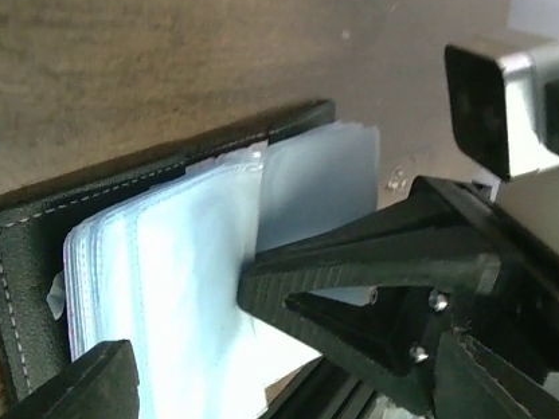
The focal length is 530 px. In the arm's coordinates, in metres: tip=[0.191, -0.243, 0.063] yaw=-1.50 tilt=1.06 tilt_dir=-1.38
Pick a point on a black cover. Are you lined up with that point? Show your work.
Black cover: at (16, 230)
Going straight down, the gripper lands at: (102, 301)
Error right in the picture ≈ -0.012 m
Error up in the picture ≈ 0.021 m
Picture right, in the arm's axes = (cos(yaw), sin(yaw)) = (cos(-1.50), sin(-1.50)) = (0.071, -0.997)
Picture up, in the arm's axes = (-sin(yaw), cos(yaw)) = (0.997, 0.071)
Move = error right × picture right + error up × picture up = -0.012 × (0.071, -0.997) + 0.021 × (0.997, 0.071) = (0.020, 0.013) m
New position = tip + move = (0.191, -0.243) + (0.020, 0.013) = (0.211, -0.230) m
Length of the move = √(0.020² + 0.013²) = 0.024 m
Lined up (within 0.02 m)? 0.024 ≥ 0.02, so no
